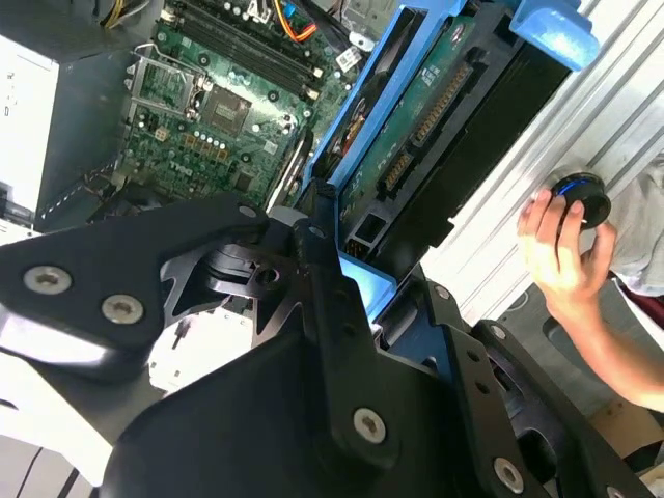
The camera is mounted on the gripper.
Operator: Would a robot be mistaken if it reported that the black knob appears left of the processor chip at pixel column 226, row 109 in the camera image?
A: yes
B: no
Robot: A
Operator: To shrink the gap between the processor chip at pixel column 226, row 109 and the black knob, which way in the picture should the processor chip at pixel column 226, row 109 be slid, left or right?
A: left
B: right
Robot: B
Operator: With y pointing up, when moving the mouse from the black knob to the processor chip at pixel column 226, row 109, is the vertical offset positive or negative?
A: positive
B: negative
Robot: A
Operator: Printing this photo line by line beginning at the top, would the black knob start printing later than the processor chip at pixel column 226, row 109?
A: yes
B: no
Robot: A
